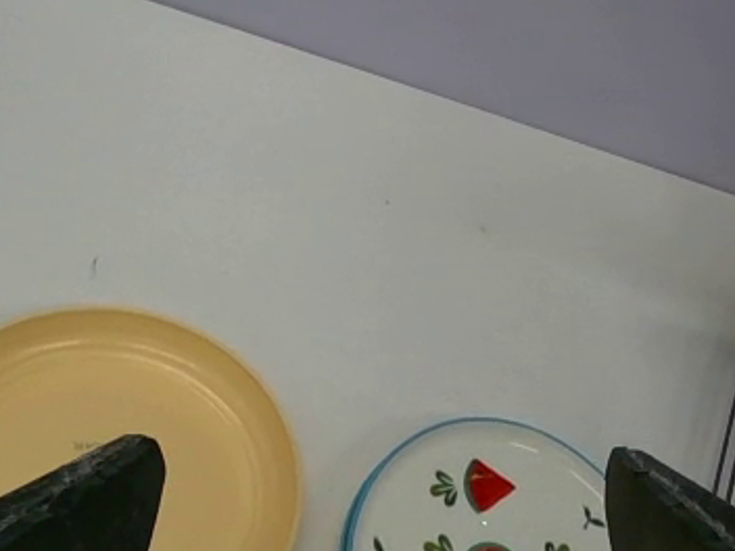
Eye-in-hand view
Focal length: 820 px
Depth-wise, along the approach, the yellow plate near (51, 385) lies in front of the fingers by 190 mm.
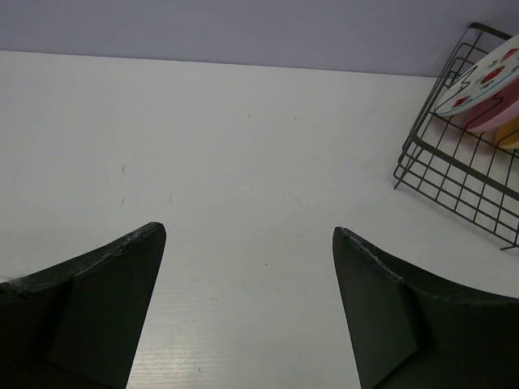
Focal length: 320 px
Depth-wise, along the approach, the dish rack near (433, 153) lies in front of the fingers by 217 mm.
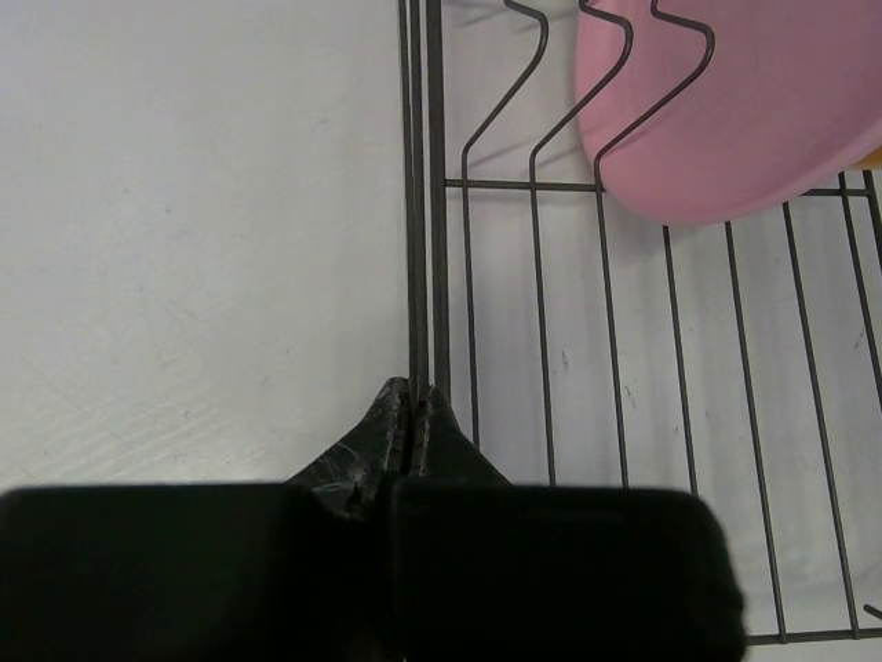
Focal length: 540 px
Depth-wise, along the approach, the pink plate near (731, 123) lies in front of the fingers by 86 mm.
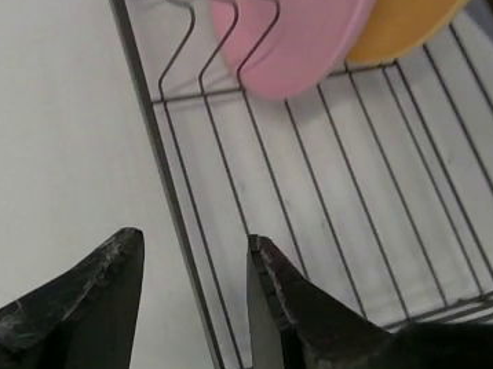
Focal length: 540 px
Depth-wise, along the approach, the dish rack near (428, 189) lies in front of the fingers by 184 mm.
